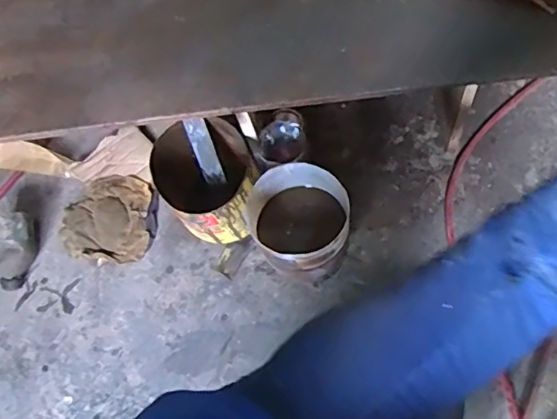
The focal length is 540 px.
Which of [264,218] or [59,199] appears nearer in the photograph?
[264,218]

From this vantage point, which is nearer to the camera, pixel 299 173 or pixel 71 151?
pixel 299 173

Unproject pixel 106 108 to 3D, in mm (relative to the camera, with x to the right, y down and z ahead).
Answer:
(-178, -105, 602)

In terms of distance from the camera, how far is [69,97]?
24.13 inches

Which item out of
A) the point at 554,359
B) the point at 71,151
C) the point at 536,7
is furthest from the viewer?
the point at 71,151

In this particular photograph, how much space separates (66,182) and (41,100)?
497 mm

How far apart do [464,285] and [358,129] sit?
31.08 inches

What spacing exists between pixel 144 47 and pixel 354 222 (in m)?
0.473

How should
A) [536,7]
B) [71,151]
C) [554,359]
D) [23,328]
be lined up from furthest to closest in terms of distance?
[71,151]
[23,328]
[554,359]
[536,7]

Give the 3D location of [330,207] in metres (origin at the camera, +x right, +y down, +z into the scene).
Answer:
(0.088, -0.003, 0.877)

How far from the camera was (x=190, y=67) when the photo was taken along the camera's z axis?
598mm

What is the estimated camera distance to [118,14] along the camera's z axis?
0.649 meters

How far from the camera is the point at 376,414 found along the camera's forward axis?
296 mm

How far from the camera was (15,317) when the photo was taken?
3.258ft

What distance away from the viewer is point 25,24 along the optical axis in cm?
66.0

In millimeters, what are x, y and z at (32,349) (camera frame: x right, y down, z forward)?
(-414, 241, 962)

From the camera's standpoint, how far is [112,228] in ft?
3.278

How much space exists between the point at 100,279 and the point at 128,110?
475 millimetres

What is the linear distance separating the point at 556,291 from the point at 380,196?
723mm

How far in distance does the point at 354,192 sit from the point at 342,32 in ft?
1.398

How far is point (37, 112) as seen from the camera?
610 millimetres

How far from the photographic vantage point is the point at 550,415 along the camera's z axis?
776 mm

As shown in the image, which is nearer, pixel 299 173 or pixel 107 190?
pixel 299 173
